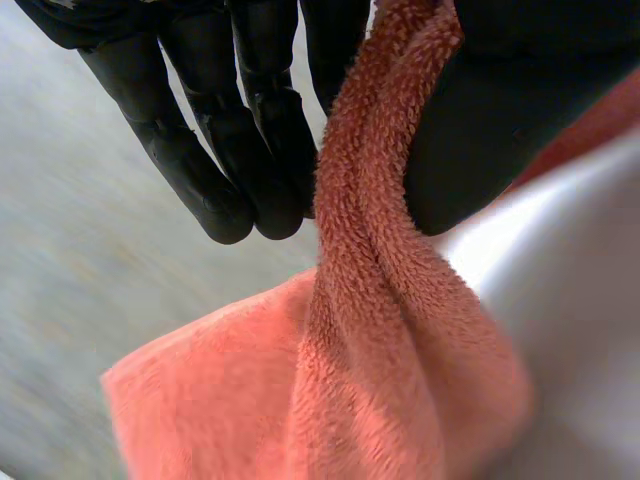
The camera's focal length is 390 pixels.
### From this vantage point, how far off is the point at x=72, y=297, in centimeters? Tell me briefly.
56.1 cm from the camera.

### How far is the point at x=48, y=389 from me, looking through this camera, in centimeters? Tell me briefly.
55.0 cm, roughly.

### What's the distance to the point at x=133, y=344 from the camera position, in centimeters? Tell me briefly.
Roughly 58.4 cm from the viewpoint.

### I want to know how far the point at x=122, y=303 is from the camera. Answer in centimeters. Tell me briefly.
About 58.0 cm.

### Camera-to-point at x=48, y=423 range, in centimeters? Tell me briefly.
55.1 cm, roughly.

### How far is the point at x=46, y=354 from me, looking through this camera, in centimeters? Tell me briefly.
Maybe 55.0 cm.

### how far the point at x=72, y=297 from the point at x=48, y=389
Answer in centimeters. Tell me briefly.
Looks like 13.2 cm.

